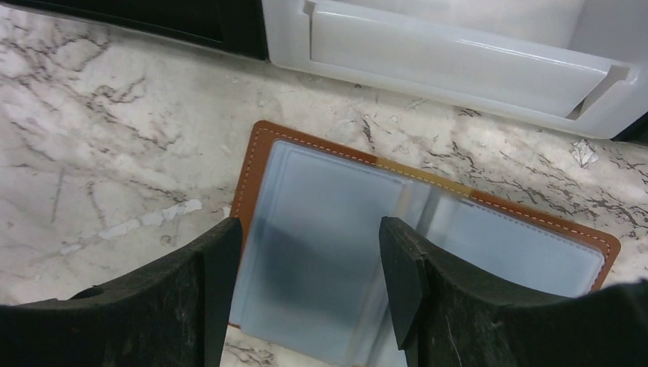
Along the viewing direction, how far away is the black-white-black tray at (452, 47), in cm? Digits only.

10.7

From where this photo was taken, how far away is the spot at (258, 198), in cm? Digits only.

16.5

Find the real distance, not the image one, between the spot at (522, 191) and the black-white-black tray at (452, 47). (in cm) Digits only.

7.8

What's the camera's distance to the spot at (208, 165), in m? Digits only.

0.172

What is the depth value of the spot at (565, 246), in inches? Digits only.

5.9

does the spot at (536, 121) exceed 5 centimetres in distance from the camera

yep

